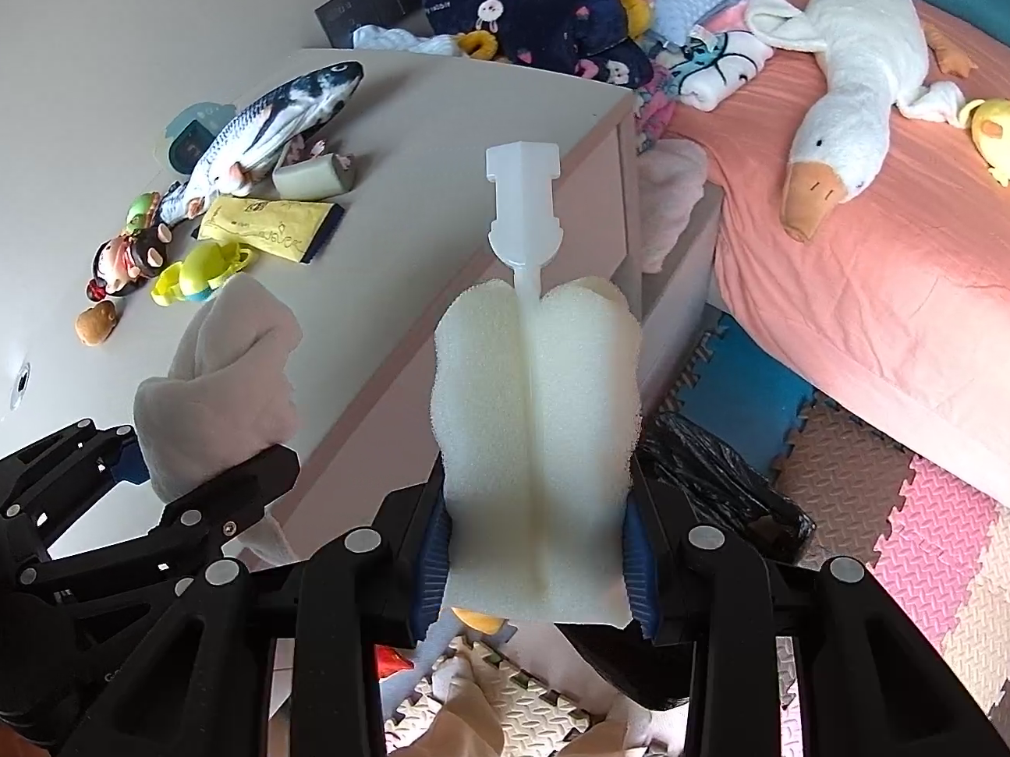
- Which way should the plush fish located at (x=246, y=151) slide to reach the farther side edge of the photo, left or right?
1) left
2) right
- 2) right
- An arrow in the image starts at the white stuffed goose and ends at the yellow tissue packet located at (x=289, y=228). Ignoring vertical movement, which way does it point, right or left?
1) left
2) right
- 1) left
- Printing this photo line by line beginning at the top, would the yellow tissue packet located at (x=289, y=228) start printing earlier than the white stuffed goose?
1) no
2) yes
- 1) no
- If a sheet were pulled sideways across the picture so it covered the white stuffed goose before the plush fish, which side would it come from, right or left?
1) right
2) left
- 1) right
